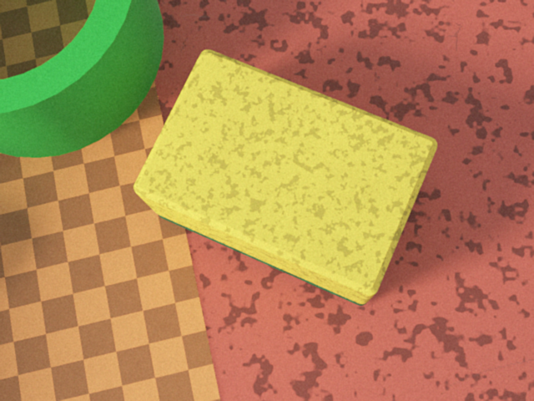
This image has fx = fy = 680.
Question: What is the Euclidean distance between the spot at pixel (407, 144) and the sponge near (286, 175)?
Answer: about 0.041 metres

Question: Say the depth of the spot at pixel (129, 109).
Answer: about 0.270 metres

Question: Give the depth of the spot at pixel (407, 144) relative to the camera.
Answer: about 0.222 metres

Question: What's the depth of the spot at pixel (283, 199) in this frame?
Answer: about 0.220 metres

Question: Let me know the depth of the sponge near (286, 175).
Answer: about 0.222 metres

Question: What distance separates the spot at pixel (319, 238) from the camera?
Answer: about 0.217 metres

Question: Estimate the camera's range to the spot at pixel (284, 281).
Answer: about 0.255 metres

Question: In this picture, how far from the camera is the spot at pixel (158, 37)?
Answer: about 0.272 metres

